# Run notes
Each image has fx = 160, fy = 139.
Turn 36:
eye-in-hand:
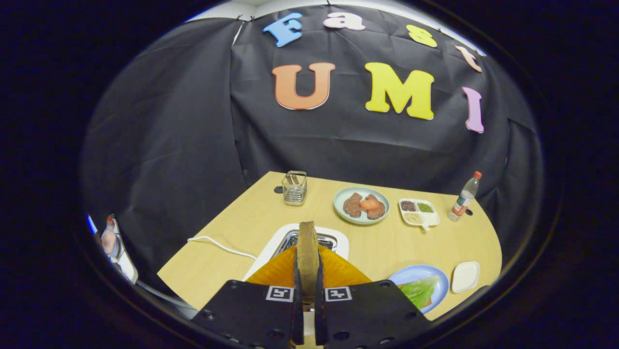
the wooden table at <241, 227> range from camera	17 in
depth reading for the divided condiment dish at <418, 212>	19 in
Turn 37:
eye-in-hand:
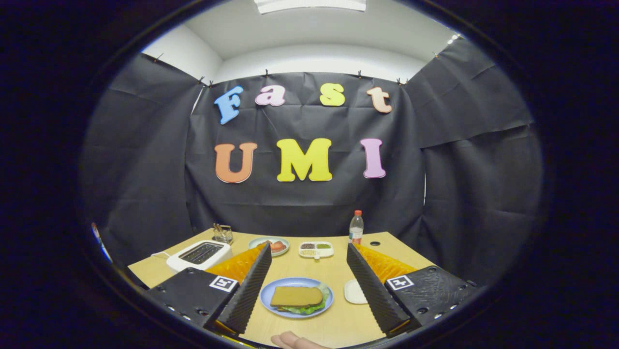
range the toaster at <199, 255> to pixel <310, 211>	30 in
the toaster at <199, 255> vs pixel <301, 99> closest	the toaster at <199, 255>
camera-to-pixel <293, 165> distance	40 in
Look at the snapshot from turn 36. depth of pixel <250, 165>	36 in
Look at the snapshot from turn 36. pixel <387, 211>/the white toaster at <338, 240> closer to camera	the white toaster at <338, 240>
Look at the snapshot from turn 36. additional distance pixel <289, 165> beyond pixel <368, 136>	6 in
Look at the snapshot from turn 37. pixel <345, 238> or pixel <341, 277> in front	pixel <341, 277>
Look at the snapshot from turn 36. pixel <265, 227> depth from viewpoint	18 in
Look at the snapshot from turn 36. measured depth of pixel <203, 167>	27 in
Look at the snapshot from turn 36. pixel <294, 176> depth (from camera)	22 in
